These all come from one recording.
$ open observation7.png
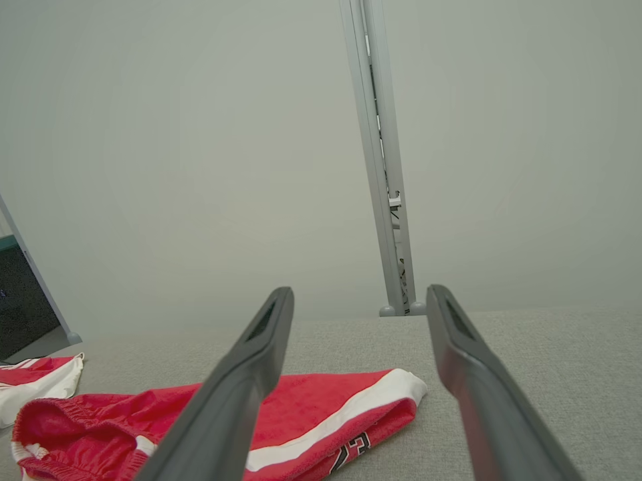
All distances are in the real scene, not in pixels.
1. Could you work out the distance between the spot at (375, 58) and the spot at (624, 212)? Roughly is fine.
0.56 metres.
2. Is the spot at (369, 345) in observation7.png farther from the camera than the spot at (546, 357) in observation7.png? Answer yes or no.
Yes.
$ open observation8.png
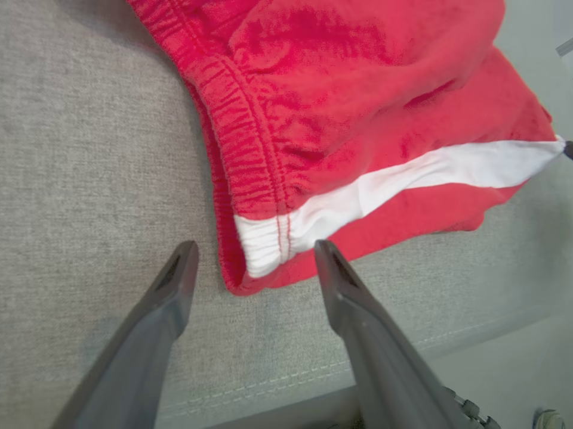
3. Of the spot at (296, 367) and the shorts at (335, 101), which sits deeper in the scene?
The spot at (296, 367).
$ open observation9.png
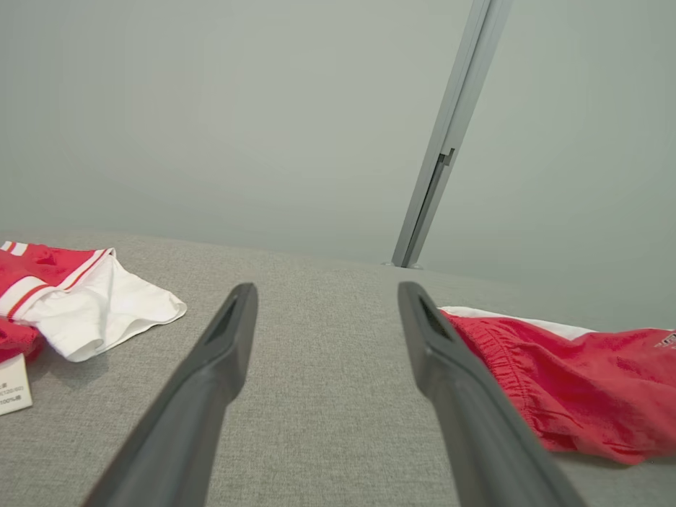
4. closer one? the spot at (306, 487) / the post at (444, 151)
The spot at (306, 487).
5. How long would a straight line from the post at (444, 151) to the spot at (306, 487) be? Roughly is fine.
0.65 metres.
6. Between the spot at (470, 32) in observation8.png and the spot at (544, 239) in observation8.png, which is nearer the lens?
The spot at (470, 32) in observation8.png.
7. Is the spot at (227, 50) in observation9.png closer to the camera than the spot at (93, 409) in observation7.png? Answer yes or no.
No.
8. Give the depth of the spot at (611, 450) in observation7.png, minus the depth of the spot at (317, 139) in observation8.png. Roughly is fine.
0.10 metres.
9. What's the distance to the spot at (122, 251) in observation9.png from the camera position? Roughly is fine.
0.38 metres.
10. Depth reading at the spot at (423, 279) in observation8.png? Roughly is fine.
0.19 metres.
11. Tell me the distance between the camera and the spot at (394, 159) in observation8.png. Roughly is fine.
0.16 metres.
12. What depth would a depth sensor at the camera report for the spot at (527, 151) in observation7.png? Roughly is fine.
0.58 metres.
